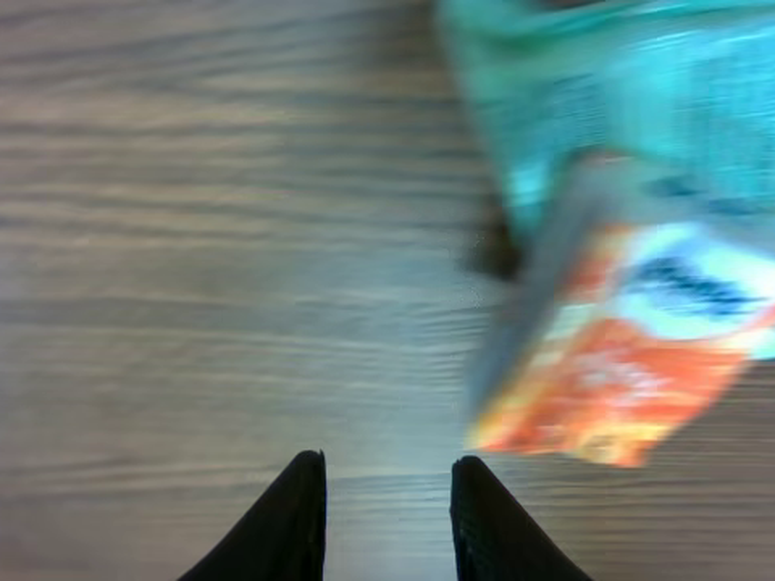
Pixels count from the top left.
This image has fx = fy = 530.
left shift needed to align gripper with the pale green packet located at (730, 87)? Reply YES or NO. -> NO.
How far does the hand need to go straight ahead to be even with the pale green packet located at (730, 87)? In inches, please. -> 1.2
